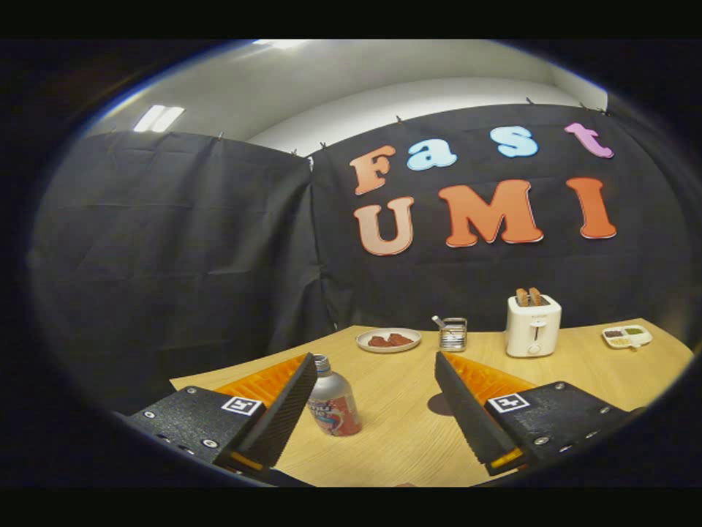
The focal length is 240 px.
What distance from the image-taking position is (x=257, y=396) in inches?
3.03

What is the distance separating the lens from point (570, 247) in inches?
20.44

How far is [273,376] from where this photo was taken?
9.7 cm

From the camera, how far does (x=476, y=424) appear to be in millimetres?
57

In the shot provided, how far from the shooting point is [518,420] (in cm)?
4.3

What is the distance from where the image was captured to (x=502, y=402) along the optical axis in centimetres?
5.6

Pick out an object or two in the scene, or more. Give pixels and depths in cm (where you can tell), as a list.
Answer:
- small metal holder (453, 334)
- plate (388, 339)
- toaster (533, 326)
- divided dish (627, 336)
- bottle (333, 401): 24.5 cm

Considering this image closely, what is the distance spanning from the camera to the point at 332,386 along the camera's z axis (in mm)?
249
